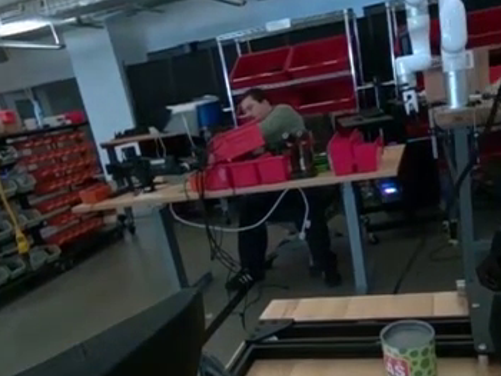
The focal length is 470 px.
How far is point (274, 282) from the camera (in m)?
3.050
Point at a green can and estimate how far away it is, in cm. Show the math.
Pixel: (408, 355)
Edge pixels: (383, 355), (436, 353)
Size in the image = √((436 − 383)² + (355 − 353)²) = 53 px
Real size ≈ 6.1 cm
Distance from the camera = focal length × real size ÷ size in the image = 470 × 6.1 ÷ 53 = 54.1 cm
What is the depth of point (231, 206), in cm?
291.5
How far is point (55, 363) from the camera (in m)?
0.067
